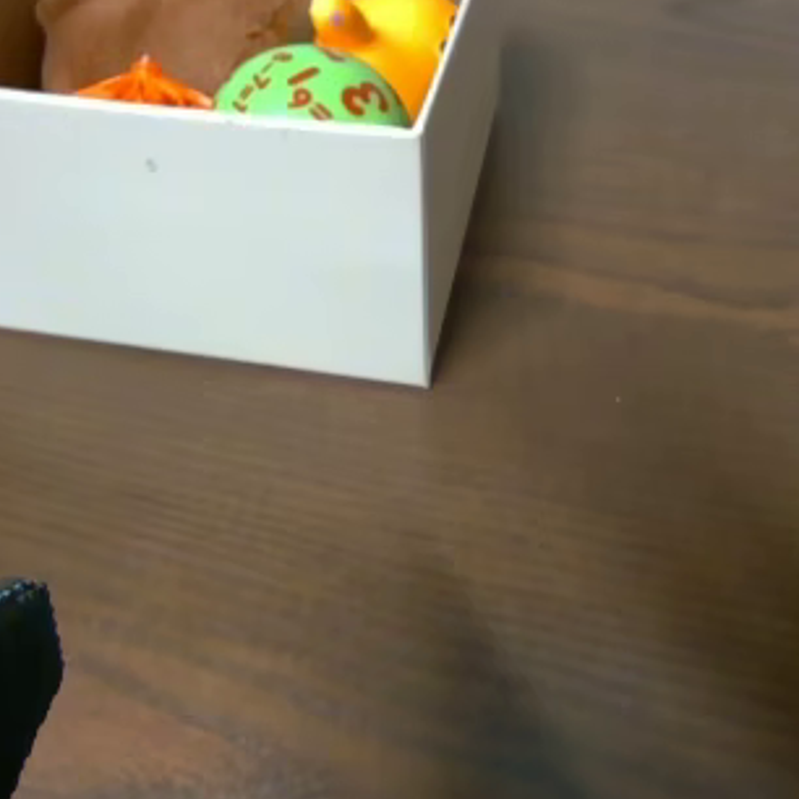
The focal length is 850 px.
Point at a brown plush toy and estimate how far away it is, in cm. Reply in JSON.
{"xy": [178, 11], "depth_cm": 31.6}
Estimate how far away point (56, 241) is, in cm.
26.6
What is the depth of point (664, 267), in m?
0.333
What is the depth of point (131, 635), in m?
0.230
